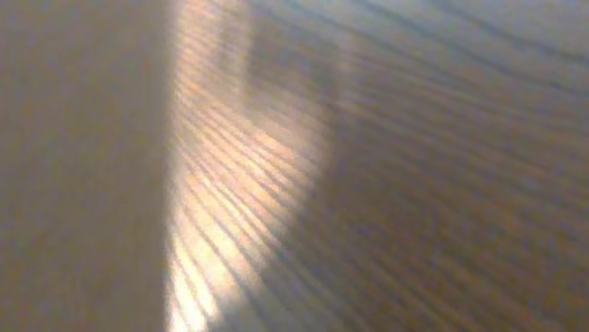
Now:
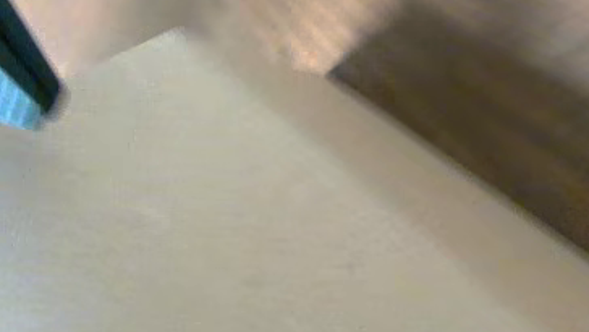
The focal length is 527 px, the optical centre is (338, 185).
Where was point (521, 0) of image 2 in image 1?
[357, 285]
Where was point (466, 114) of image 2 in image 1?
out of view
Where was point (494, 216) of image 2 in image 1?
out of view
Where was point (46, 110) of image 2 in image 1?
moved
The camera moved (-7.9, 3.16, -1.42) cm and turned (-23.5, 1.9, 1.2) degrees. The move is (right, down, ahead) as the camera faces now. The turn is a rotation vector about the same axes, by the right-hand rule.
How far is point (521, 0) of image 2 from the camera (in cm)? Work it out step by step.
Match in image 1: (357, 285)
Lens distortion: small
Without the rotation = (357, 285) rotated by (23.5, -1.9, -1.2) degrees = (339, 65)
Parallax in x = 339 - 521 = -182 px
Pixels from centre = 339 - 338 = 1 px
Depth = (focal length * move right - pixels from centre * move ahead) / parallax = (527 * (-7.9) - 1 * (-1.42)) / (-182) = (-4163.3 - (-1.42)) / (-182) = -4161.88 / (-182) = 22.9 cm
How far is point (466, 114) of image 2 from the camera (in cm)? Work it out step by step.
Match in image 1: out of view, so can't triangulate
Depth: about 24.3 cm
